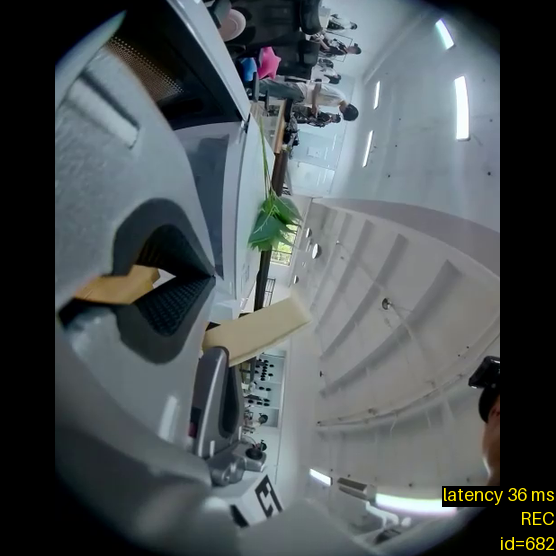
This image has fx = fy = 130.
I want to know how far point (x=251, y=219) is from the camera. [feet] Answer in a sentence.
The camera is 0.9 ft from point (x=251, y=219).
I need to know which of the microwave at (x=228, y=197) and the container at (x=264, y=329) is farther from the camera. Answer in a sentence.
That would be the microwave.
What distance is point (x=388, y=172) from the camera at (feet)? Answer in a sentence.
I'd say 7.9 ft.
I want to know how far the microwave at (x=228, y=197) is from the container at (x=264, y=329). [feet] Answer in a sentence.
My estimate is 0.7 ft.
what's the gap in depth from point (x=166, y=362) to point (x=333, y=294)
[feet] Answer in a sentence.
Point (x=333, y=294) is farther by 15.2 ft.
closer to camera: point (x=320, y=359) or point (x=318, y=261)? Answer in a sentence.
Pretty sure it's point (x=320, y=359).
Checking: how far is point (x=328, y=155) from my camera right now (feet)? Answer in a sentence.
Its depth is about 10.7 ft.
